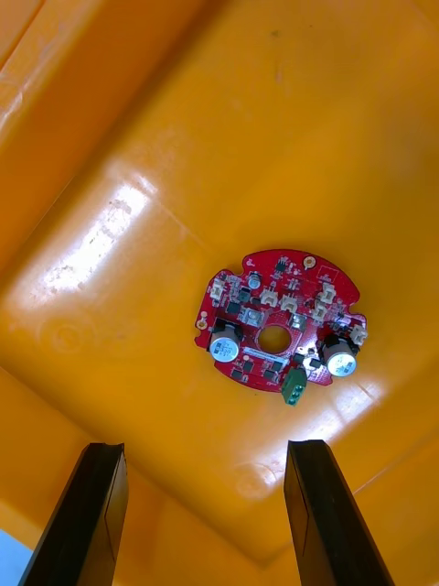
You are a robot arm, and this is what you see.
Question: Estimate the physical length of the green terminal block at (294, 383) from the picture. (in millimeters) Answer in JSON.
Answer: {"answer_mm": 22}

